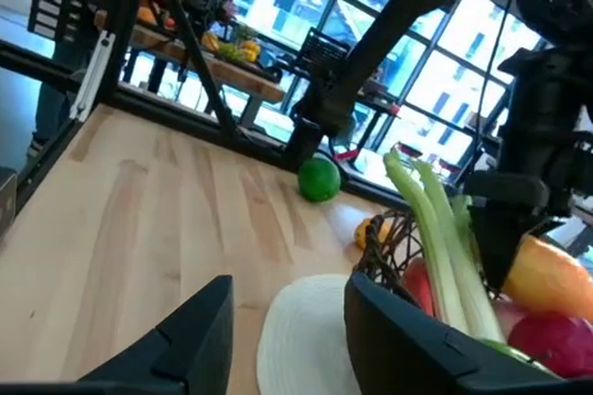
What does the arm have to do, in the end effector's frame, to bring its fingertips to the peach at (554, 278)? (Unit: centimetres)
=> Move 24.6 centimetres to the right, 10.8 centimetres down and 22.6 centimetres forward.
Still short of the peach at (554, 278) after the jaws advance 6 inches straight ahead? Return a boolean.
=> True
